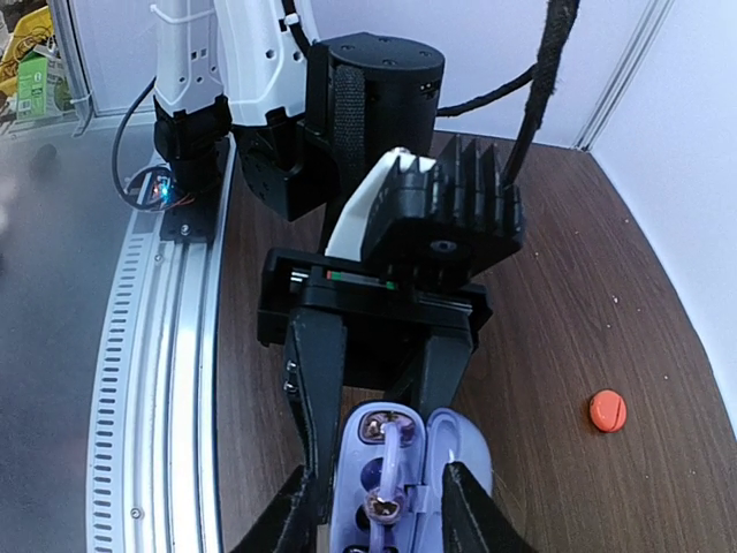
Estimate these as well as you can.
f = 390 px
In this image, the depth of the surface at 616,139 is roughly 68.3 centimetres.
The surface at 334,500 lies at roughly 10.8 centimetres from the camera.
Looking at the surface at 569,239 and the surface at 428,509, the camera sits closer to the surface at 428,509.
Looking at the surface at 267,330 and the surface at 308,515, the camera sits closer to the surface at 308,515.
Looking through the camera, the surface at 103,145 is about 49.5 centimetres away.
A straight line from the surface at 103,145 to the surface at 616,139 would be 96.5 centimetres long.
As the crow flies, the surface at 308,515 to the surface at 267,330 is 10.4 centimetres.
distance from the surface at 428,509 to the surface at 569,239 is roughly 54.1 centimetres
